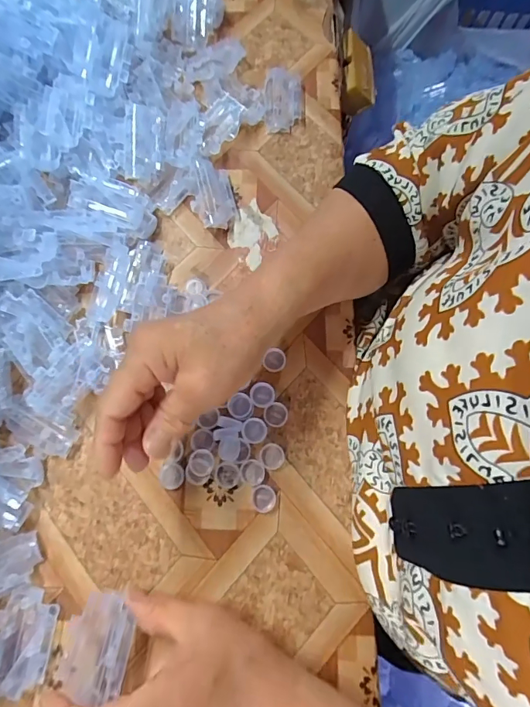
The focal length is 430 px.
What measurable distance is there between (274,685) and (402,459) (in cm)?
16.4

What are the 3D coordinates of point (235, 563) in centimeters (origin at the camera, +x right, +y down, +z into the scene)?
(-2.4, 16.3, 35.3)

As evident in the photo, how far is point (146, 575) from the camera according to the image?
0.351m

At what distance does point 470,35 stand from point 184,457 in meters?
1.049

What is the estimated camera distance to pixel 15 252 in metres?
0.355

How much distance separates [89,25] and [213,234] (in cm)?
22.9

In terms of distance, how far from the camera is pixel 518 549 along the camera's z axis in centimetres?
20.3

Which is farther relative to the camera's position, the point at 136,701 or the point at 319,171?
the point at 319,171

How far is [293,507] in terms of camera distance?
14.20 inches

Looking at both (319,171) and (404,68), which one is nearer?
(319,171)

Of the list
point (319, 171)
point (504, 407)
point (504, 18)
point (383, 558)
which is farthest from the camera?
point (504, 18)

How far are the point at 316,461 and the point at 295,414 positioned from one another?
41mm

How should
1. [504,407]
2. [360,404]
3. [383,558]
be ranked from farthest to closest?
[360,404]
[383,558]
[504,407]

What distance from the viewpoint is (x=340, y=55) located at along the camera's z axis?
1.441ft

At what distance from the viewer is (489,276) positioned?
0.720 feet

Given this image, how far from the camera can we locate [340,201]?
1.117 feet

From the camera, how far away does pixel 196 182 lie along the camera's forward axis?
385mm

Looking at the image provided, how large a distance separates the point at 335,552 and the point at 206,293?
23.7cm

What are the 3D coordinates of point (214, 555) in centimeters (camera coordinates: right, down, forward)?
(-4.1, 15.8, 35.4)

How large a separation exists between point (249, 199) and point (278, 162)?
0.050 meters

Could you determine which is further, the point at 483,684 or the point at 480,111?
the point at 480,111

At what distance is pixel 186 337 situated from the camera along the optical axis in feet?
0.835

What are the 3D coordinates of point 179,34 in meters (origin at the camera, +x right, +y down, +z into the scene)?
(-0.091, -0.339, 0.422)
